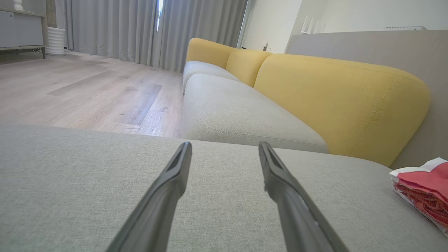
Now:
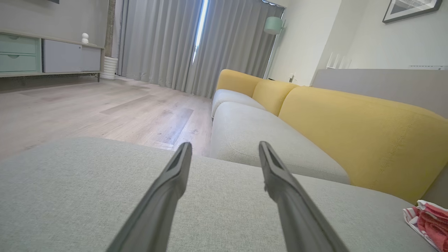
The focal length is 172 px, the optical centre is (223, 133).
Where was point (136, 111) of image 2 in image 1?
[93, 90]
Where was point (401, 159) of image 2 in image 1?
[379, 123]
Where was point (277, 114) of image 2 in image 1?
[252, 85]
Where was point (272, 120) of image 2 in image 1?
[247, 92]
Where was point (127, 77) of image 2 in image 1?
[81, 51]
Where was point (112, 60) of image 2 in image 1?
[59, 31]
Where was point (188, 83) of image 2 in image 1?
[154, 56]
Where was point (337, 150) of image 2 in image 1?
[314, 119]
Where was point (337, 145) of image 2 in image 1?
[314, 113]
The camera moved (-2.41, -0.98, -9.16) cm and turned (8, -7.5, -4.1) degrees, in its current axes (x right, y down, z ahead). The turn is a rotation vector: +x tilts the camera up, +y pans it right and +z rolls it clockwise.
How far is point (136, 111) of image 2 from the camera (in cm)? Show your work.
In image 1: (93, 90)
Lens distortion: small
Corrected for the turn = (93, 90) rotated by (-8, 7.5, 4.1) degrees = (130, 110)
Parallax in x = 130 − 136 = -6 px, too small to triangulate
Estimated depth ≈ 171.0 cm
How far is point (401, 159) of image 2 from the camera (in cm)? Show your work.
In image 1: (379, 123)
Lens distortion: too large to triangulate
Estimated depth ≈ 61.7 cm
